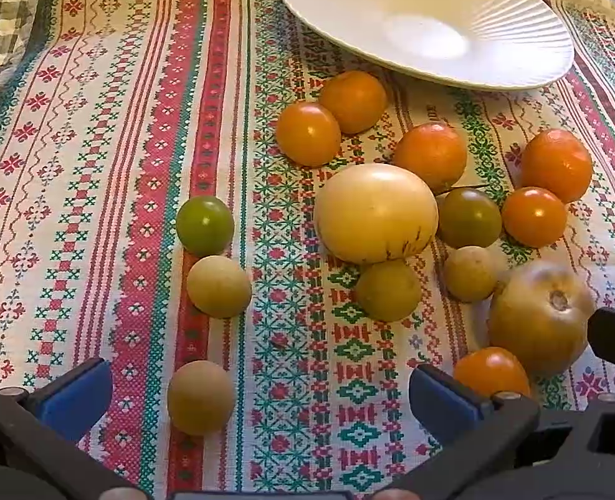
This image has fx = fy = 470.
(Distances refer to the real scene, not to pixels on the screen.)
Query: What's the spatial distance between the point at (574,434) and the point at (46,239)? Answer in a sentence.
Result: The real-world distance between the point at (574,434) and the point at (46,239) is approximately 24.1 centimetres.
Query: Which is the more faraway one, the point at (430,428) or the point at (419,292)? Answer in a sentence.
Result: Between the point at (430,428) and the point at (419,292), the one lying at greater depth is the point at (419,292).
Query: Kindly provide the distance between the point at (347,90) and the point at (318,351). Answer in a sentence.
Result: Measured point to point, the point at (347,90) and the point at (318,351) are 14.2 centimetres apart.
